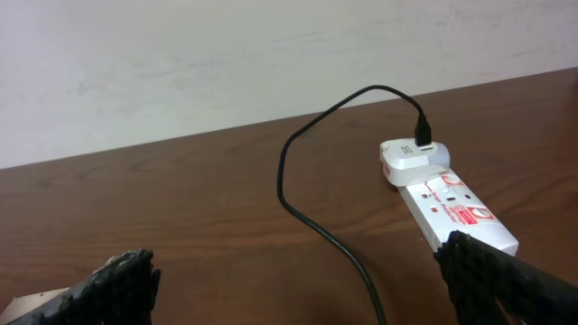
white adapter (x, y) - (407, 158)
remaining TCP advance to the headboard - headboard not visible
